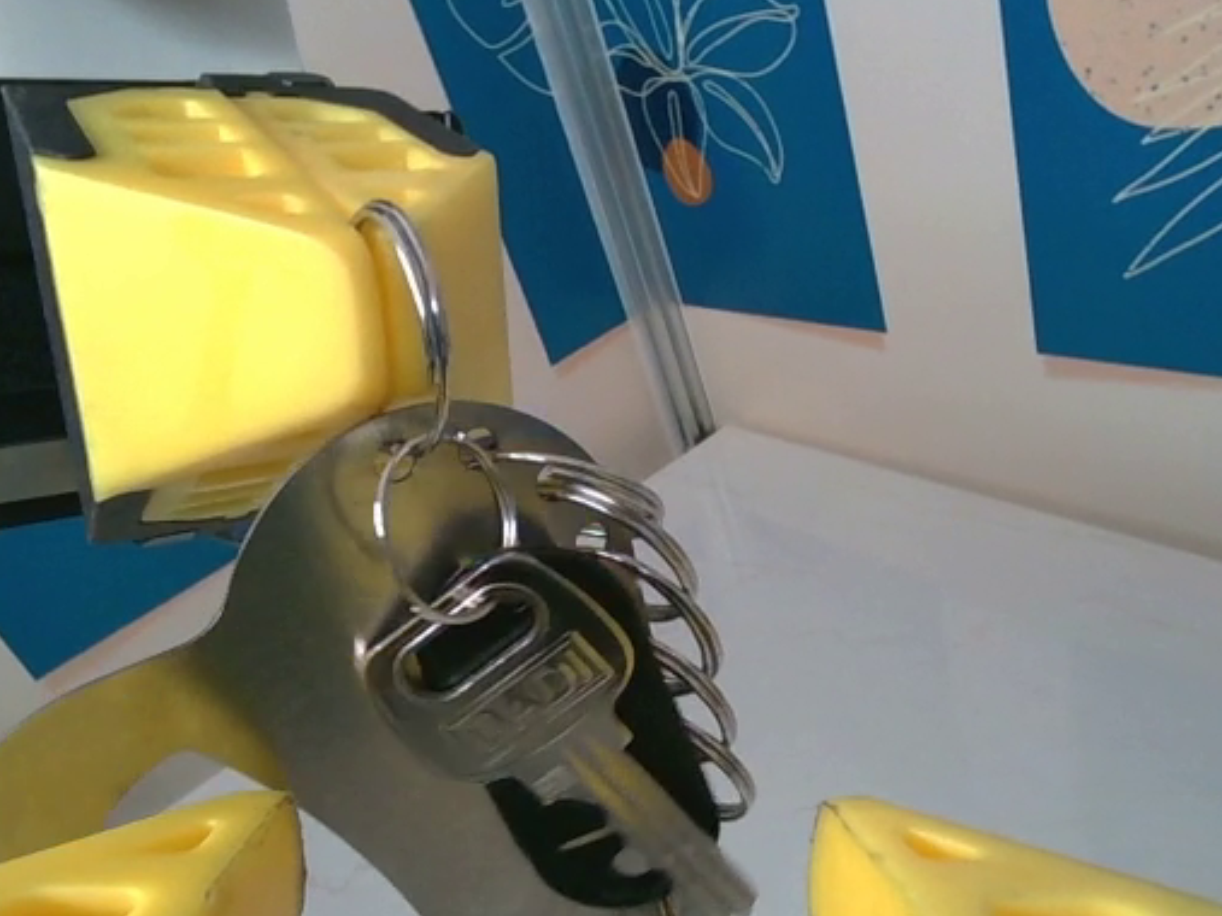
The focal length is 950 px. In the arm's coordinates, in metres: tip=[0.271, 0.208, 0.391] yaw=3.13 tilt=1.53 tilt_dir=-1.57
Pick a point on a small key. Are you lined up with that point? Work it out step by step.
Small key: pixel (529, 717)
Going straight down, the gripper lands at: (578, 886)
Error right in the picture ≈ 0.001 m
Error up in the picture ≈ 0.006 m
Picture right, in the arm's axes = (cos(yaw), sin(yaw)) = (cos(3.13), sin(3.13)) = (-1.000, 0.012)
Picture up, in the arm's axes = (-sin(yaw), cos(yaw)) = (-0.012, -1.000)
Move = error right * picture right + error up * picture up = 0.001 * (-1.000, 0.012) + 0.006 * (-0.012, -1.000) = (-0.001, -0.006) m
Target = tip + move = (0.271, 0.208) + (-0.001, -0.006) = (0.270, 0.202) m
Distance to move = sqrt((-0.001)^2 + (-0.006)^2) = 0.006 m
Lined up (within 0.02 m)? 0.006 < 0.02, so yes
